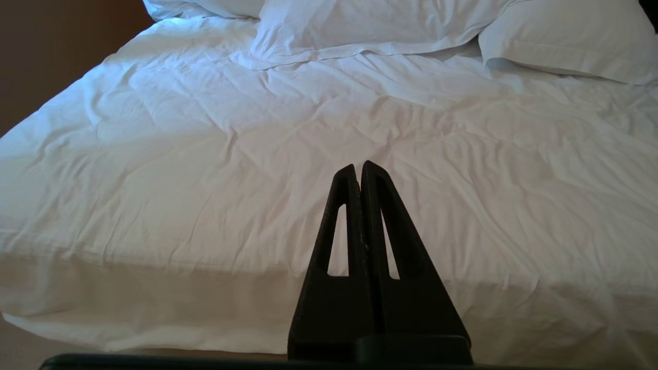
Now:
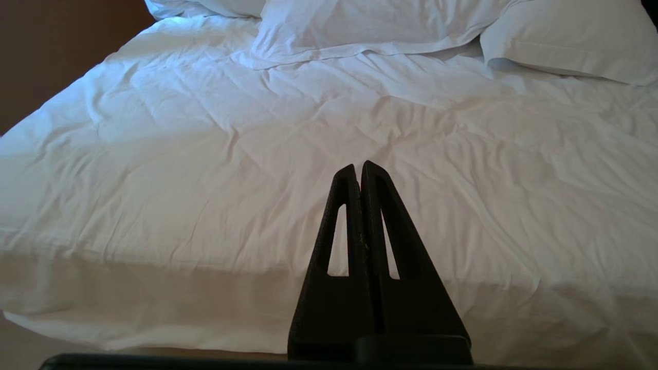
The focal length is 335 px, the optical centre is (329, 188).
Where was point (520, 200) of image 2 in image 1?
[519, 199]
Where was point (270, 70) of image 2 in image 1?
[269, 70]
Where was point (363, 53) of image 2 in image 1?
[361, 54]
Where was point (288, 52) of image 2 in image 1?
[286, 53]
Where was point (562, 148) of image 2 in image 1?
[560, 148]
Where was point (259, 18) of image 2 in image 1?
[257, 19]
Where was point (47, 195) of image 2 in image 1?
[45, 196]
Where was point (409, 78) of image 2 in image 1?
[408, 79]
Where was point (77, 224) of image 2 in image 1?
[76, 226]
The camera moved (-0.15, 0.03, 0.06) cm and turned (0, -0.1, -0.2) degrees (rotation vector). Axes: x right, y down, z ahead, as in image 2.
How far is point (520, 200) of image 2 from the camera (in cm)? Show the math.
Match in image 1: (519, 199)
Lens distortion: small
With the camera's turn undone = (519, 199) rotated by (0, 0.1, 0.2) degrees = (520, 200)
Parallax in x = 520 − 520 = 0 px, too small to triangulate
Depth ≈ 53.8 cm
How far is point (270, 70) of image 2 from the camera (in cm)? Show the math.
Match in image 1: (269, 70)
Lens distortion: small
With the camera's turn undone = (269, 70) rotated by (0, 0.1, 0.2) degrees = (270, 70)
Parallax in x = 270 − 270 = 0 px, too small to triangulate
Depth ≈ 90.8 cm
